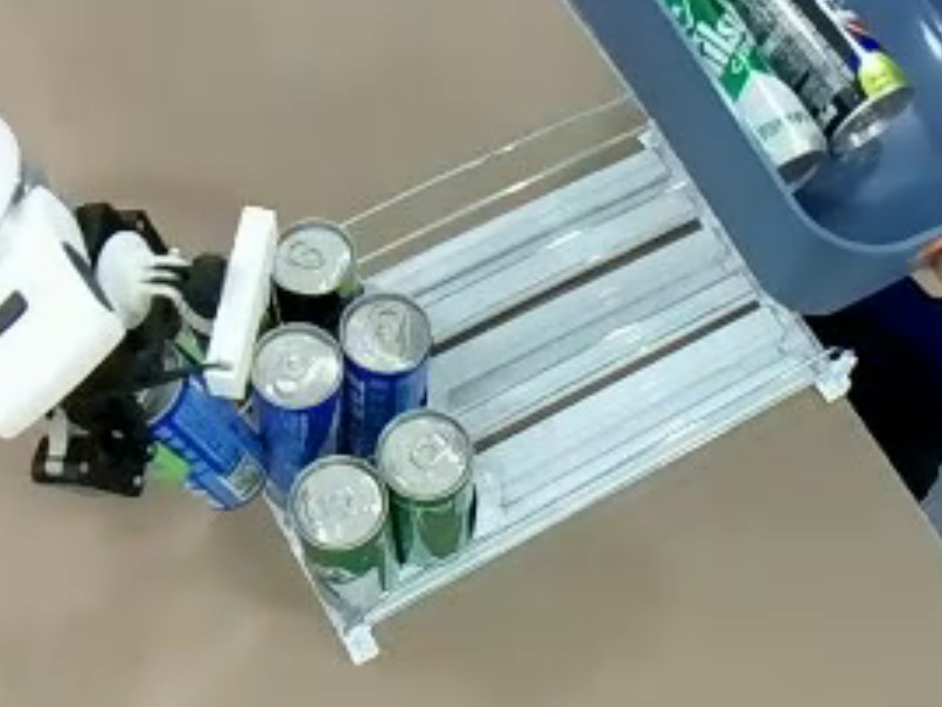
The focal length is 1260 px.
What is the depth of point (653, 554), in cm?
79.7
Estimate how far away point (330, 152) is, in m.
0.89
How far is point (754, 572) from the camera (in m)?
0.80
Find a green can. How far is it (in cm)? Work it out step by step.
Position in the image: (425, 456)
Endpoints: (390, 495), (476, 476)
Size in pixels = √((476 - 390)² + (495 - 476)²) = 88 px
True size ≈ 4.6 cm
Depth = focal length · true size / size in pixels = 1260 · 4.6 / 88 = 65.9 cm
